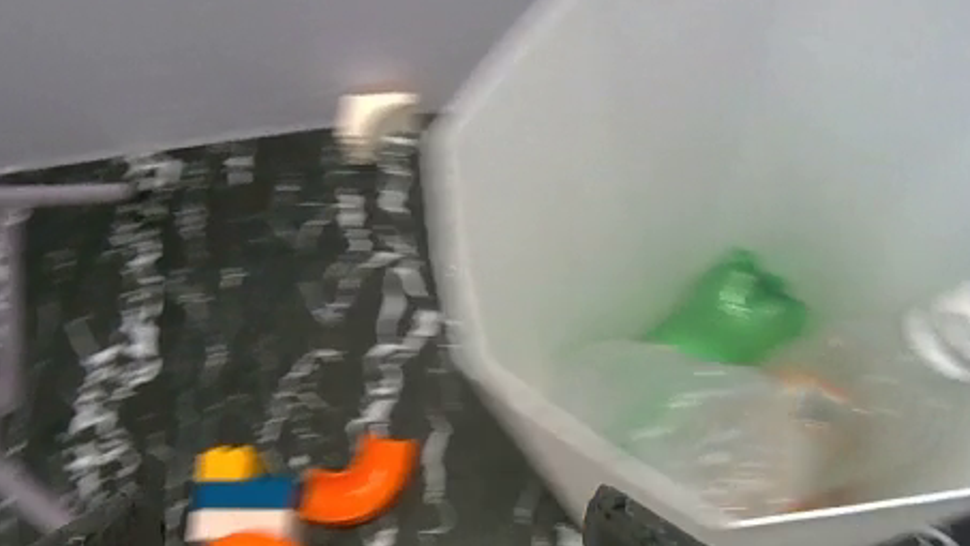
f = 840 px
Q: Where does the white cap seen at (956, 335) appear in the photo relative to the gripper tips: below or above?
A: In the photo, the white cap seen at (956, 335) is above the gripper tips.
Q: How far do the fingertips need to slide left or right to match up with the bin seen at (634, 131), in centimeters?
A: The sideways correction needed to align the end effector with the bin seen at (634, 131) is 11.3 cm right.
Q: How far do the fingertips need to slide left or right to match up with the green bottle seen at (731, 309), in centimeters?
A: The sideways correction needed to align the end effector with the green bottle seen at (731, 309) is 18.1 cm right.
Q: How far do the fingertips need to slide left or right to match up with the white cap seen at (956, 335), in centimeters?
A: The sideways correction needed to align the end effector with the white cap seen at (956, 335) is 21.4 cm right.
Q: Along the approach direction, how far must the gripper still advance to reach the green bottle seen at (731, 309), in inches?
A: The along-axis distance from the fingertips to the green bottle seen at (731, 309) works out to 9.0 in.
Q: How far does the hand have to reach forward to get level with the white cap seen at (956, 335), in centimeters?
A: Projected onto the approach axis, the distance from the fingertips to the white cap seen at (956, 335) comes to 13.4 cm.
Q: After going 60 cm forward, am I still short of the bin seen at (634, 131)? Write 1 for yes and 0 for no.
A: 0
